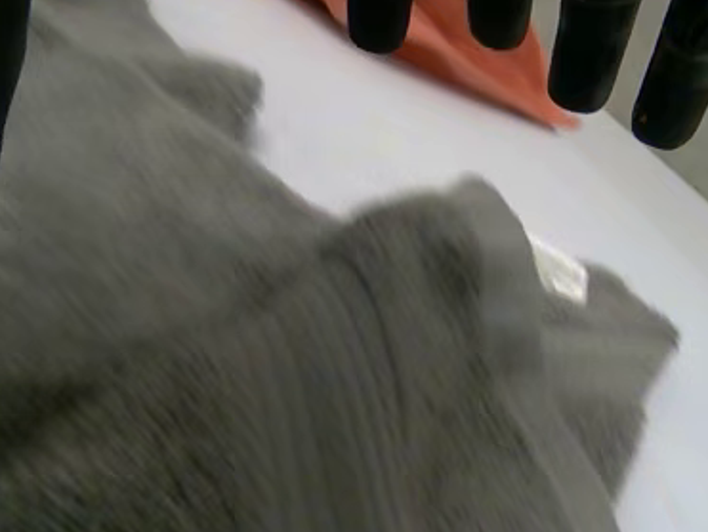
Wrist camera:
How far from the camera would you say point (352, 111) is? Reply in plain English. About 35.9 centimetres from the camera.
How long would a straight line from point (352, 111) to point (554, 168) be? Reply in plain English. 15.3 centimetres or so.
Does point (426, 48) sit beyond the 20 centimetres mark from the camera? Yes
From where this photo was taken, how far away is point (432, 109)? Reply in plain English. It's roughly 41.9 centimetres from the lens.
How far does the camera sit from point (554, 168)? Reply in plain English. That's 45.3 centimetres.
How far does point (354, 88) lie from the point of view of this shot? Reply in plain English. It's about 38.6 centimetres away.
